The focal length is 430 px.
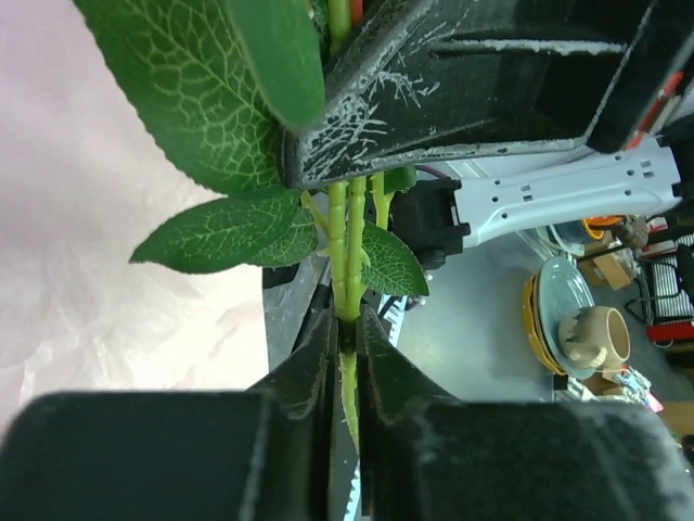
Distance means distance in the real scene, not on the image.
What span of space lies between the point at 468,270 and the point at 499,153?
0.59 metres

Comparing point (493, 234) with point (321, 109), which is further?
point (493, 234)

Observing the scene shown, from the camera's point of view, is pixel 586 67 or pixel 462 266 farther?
pixel 462 266

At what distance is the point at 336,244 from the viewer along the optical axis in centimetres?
11.9

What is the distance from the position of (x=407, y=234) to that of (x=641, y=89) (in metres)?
0.33

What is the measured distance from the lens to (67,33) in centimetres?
37.3

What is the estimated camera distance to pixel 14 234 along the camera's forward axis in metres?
0.31

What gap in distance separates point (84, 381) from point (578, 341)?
676mm

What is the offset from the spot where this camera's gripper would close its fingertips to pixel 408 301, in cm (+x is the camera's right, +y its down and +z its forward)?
(7.5, 3.3, 42.0)

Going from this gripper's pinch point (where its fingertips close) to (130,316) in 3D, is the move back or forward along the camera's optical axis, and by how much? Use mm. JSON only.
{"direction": "forward", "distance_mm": 199}

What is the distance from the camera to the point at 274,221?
106 millimetres

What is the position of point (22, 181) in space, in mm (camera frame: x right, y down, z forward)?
(-251, -61, 318)

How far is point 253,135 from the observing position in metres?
0.09

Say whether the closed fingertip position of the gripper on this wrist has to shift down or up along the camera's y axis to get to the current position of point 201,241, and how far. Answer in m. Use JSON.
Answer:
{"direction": "up", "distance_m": 0.024}

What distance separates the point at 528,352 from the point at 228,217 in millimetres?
726

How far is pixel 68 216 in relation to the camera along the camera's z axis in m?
0.33

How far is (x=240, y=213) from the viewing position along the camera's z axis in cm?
10.2

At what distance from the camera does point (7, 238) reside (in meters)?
0.30

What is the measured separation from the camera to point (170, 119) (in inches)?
3.14

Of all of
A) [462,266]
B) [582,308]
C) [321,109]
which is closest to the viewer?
[321,109]

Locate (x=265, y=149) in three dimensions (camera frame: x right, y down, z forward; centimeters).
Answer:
(-1.8, -2.3, 8.8)

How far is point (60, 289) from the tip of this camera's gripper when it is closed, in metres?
0.28

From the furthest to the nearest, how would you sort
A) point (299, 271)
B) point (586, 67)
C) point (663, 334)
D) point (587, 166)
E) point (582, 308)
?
1. point (663, 334)
2. point (582, 308)
3. point (299, 271)
4. point (587, 166)
5. point (586, 67)

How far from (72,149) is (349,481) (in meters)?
0.37

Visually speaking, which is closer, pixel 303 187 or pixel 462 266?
pixel 303 187

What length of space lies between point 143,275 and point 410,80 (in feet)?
1.12

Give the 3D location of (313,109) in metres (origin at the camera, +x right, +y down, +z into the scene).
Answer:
(-0.007, -0.027, 0.075)
